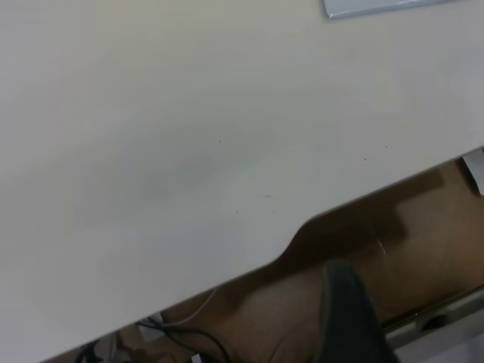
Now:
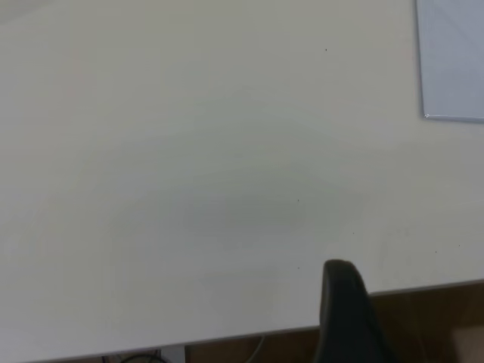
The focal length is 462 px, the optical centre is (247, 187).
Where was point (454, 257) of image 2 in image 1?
[384, 160]
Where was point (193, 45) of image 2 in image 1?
out of view
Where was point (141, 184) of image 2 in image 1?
[46, 167]
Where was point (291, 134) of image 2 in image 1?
[195, 71]
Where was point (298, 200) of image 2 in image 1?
[220, 142]
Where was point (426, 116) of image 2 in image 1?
[330, 15]
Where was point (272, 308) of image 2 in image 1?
[221, 259]
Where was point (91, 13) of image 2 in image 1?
out of view
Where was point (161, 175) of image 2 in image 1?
[65, 152]
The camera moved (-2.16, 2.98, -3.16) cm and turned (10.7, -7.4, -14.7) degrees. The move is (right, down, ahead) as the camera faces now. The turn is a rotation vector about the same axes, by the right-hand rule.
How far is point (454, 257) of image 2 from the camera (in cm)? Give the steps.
In image 1: (384, 160)
Lens distortion: small
Without the rotation = (384, 160) rotated by (-10.7, 7.4, 14.7) degrees = (445, 293)
Disparity in y = 293 - 257 = 36 px
Pixels from centre = 293 - 187 = 106 px
Depth = (focal length · move down - pixels from centre · move ahead) / disparity = (462 · 2.98 - 106 · (-3.16)) / 36 = (1376.76 - (-334.96)) / 36 = 1711.72 / 36 = 47.5 cm
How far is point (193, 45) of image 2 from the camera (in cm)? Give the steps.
In image 1: out of view, so can't triangulate
Depth ≈ 60.1 cm
